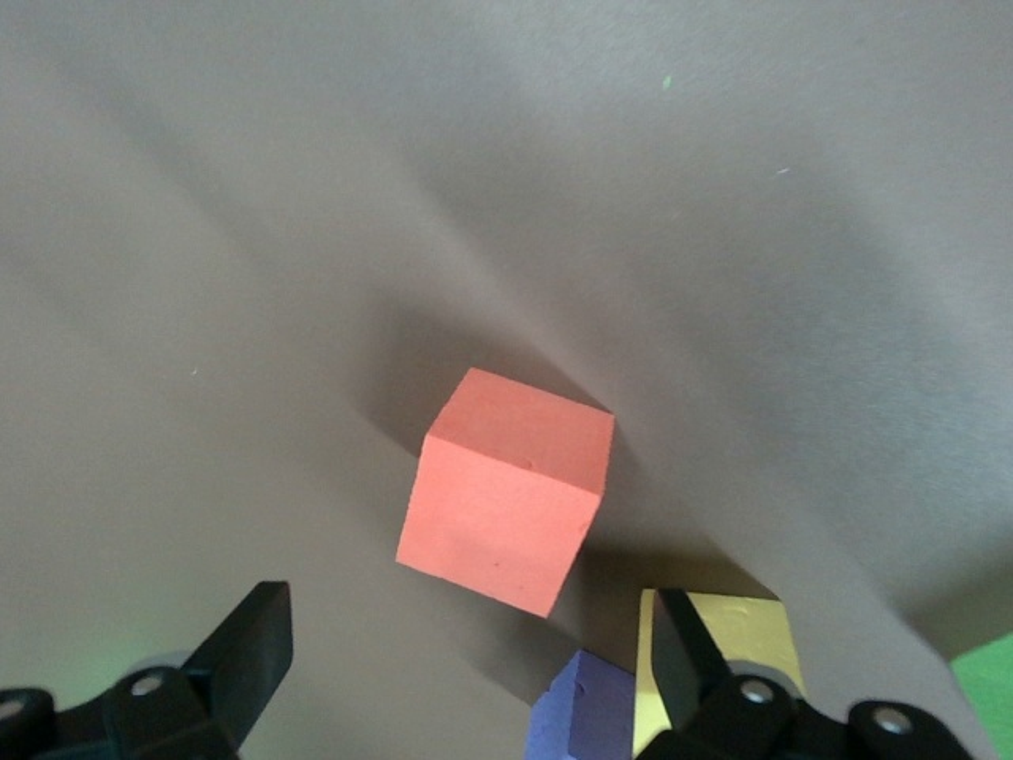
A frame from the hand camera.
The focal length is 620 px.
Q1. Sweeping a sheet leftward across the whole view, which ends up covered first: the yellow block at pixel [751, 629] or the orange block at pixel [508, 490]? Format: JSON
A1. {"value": "the yellow block"}

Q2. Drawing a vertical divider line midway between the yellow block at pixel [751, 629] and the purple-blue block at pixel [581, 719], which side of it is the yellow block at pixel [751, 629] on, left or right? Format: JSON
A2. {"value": "right"}

